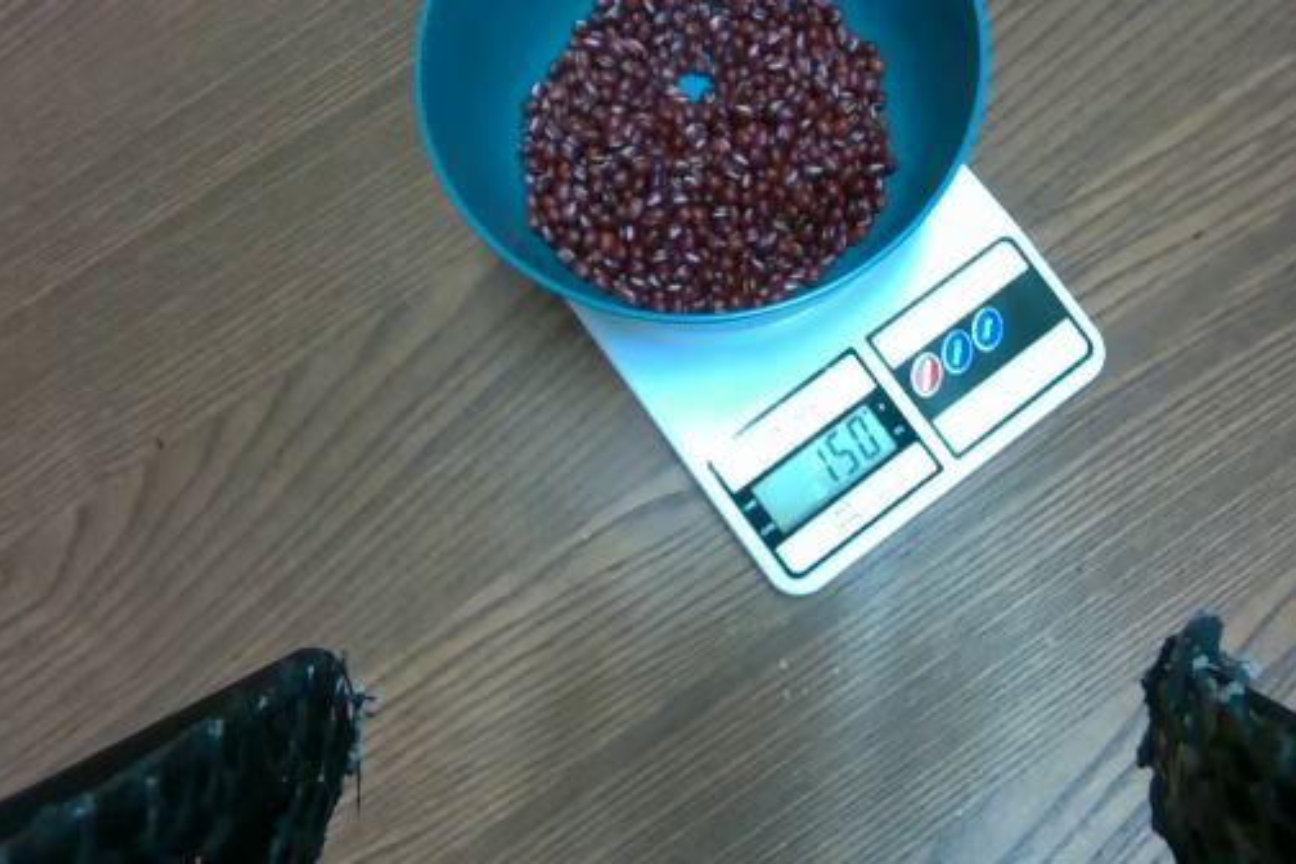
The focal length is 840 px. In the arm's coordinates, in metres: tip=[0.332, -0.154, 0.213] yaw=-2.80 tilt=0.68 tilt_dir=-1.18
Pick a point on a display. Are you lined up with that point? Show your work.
Display: at (839, 461)
Spot straight below the gripper: (773, 625)
Gap right in the image ≈ 0.023 m
Gap up in the image ≈ 0.059 m
Image right, in the arm's axes = (cos(yaw), sin(yaw)) = (cos(-2.80), sin(-2.80)) = (-0.942, -0.335)
Image up, in the arm's axes = (-sin(yaw), cos(yaw)) = (0.335, -0.942)
Move = gap right · image right + gap up · image up = 0.023 · (-0.942, -0.335) + 0.059 · (0.335, -0.942) = (-0.002, -0.063) m
New position = tip + move = (0.332, -0.154) + (-0.002, -0.063) = (0.330, -0.217) m
Length of the move = √((-0.002)² + (-0.063)²) = 0.063 m
Lined up (within 0.02 m)? 0.063 ≥ 0.02, so no
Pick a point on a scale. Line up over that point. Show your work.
Scale: at (963, 428)
Spot straight below the gripper: (773, 625)
Gap right in the image ≈ 0.068 m
Gap up in the image ≈ 0.071 m
Image right, in the arm's axes = (cos(yaw), sin(yaw)) = (cos(-2.80), sin(-2.80)) = (-0.942, -0.335)
Image up, in the arm's axes = (-sin(yaw), cos(yaw)) = (0.335, -0.942)
Move = gap right · image right + gap up · image up = 0.068 · (-0.942, -0.335) + 0.071 · (0.335, -0.942) = (-0.040, -0.090) m
New position = tip + move = (0.332, -0.154) + (-0.040, -0.090) = (0.292, -0.244) m
Length of the move = √((-0.040)² + (-0.090)²) = 0.098 m
Already lined up (within 0.02 m)? 0.098 ≥ 0.02, so no
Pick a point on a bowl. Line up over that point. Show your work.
Bowl: at (461, 119)
Spot straight below the gripper: (773, 625)
Gap right in the image ≈ -0.098 m
Gap up in the image ≈ 0.155 m
Image right, in the arm's axes = (cos(yaw), sin(yaw)) = (cos(-2.80), sin(-2.80)) = (-0.942, -0.335)
Image up, in the arm's axes = (-sin(yaw), cos(yaw)) = (0.335, -0.942)
Move = gap right · image right + gap up · image up = -0.098 · (-0.942, -0.335) + 0.155 · (0.335, -0.942) = (0.144, -0.113) m
New position = tip + move = (0.332, -0.154) + (0.144, -0.113) = (0.476, -0.267) m
Length of the move = √(0.144² + (-0.113)²) = 0.183 m
Already lined up (within 0.02 m)? 0.183 ≥ 0.02, so no
